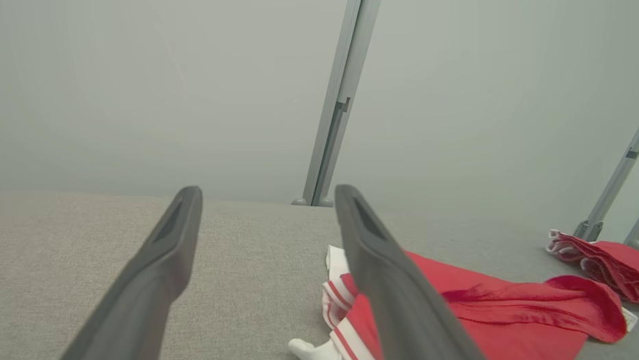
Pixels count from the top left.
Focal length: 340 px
Distance from camera: which is greater, the spot at pixel [530, 347] or the spot at pixel [249, 137]?
A. the spot at pixel [530, 347]
B. the spot at pixel [249, 137]
B.
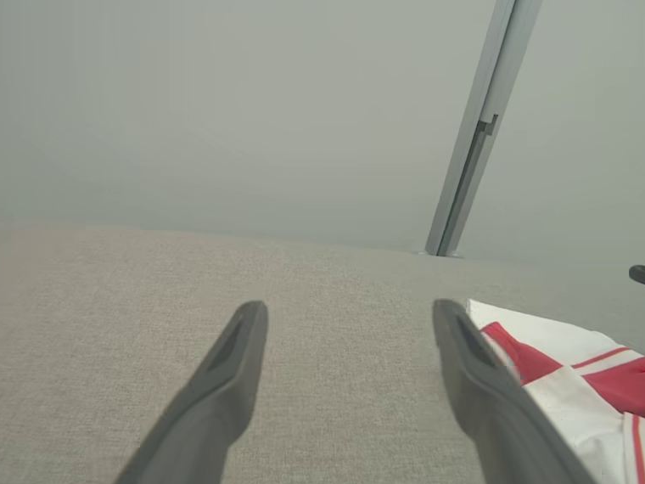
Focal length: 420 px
Distance from camera: which is greater, the spot at pixel [348, 357] or the spot at pixel [91, 95]?
A. the spot at pixel [91, 95]
B. the spot at pixel [348, 357]
A.
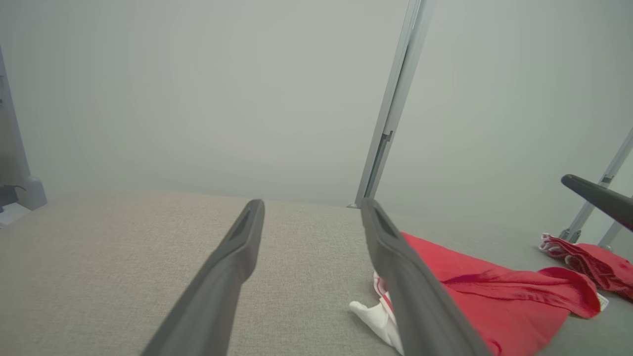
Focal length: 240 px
Distance from camera: which is greater, the spot at pixel [315, 104] or the spot at pixel [217, 286]?
A. the spot at pixel [217, 286]
B. the spot at pixel [315, 104]
B.
